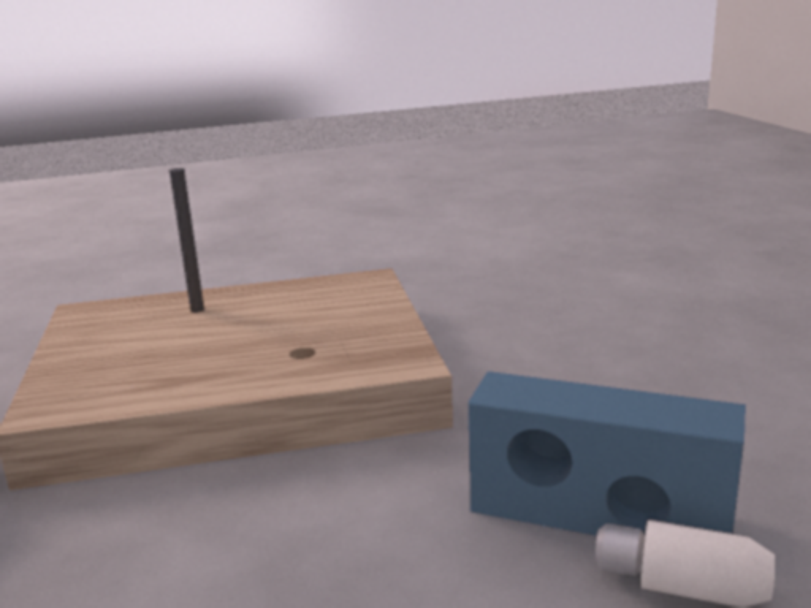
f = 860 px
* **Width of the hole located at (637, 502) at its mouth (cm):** 2.0
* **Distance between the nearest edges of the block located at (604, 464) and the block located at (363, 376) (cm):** 3.7
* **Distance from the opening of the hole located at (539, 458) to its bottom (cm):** 1.8
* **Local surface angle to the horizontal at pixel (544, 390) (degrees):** 0
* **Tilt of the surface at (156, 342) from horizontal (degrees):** 0
